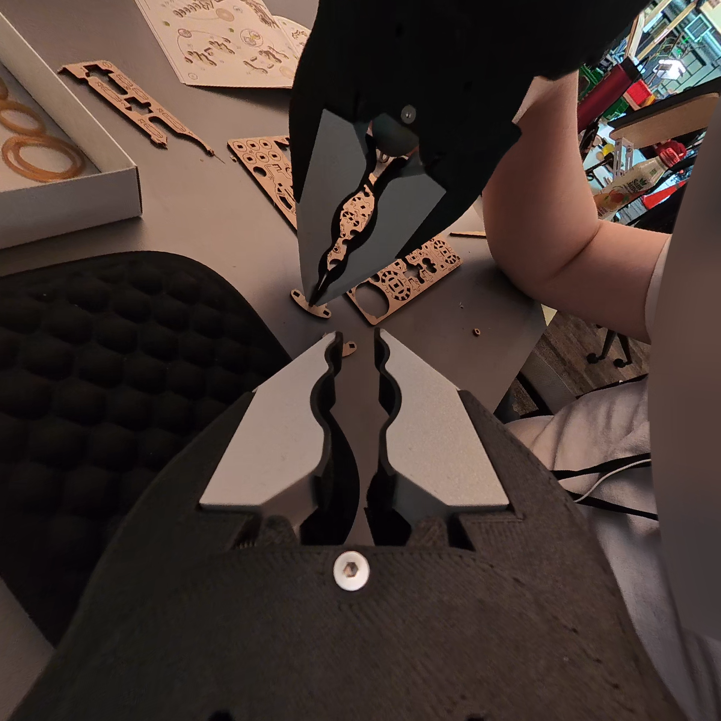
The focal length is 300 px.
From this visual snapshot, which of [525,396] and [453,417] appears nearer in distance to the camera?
[453,417]

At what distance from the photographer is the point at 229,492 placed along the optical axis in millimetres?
67

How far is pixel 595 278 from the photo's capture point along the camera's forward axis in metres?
0.309

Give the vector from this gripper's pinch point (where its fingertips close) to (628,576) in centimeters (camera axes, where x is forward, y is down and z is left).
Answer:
(5.1, 16.0, -18.2)

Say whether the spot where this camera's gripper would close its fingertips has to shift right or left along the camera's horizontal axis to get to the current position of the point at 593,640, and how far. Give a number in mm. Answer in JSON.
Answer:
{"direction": "right", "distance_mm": 36}

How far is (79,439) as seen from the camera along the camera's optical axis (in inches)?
4.44

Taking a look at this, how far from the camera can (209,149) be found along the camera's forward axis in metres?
0.218

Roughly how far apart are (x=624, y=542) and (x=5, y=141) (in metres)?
0.449

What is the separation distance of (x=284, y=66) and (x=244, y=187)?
0.159 m

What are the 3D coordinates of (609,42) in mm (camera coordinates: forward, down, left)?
(73, -77, -60)

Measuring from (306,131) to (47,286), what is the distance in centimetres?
12.8

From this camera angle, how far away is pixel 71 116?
0.520 feet

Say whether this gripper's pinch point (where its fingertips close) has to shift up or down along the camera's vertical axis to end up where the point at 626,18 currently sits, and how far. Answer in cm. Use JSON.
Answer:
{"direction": "up", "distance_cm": 6.0}

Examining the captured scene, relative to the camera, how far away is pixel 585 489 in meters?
0.256

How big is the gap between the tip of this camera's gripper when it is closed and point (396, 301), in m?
0.110

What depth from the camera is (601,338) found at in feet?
7.268

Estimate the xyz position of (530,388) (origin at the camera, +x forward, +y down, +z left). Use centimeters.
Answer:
(51.1, 4.7, -28.7)

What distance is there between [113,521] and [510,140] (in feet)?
0.693

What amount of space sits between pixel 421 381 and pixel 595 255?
1.053 feet

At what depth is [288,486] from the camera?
0.067m

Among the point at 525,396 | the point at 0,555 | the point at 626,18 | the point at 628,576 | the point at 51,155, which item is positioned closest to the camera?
the point at 626,18

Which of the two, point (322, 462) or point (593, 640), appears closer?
point (593, 640)

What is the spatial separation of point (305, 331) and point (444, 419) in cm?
13.6

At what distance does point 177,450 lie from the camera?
0.127m

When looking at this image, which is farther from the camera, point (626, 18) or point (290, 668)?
point (626, 18)

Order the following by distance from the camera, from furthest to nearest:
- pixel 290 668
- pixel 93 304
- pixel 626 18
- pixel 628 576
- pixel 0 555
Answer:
pixel 628 576 → pixel 93 304 → pixel 0 555 → pixel 626 18 → pixel 290 668

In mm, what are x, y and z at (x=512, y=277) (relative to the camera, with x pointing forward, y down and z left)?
(361, -99, -181)
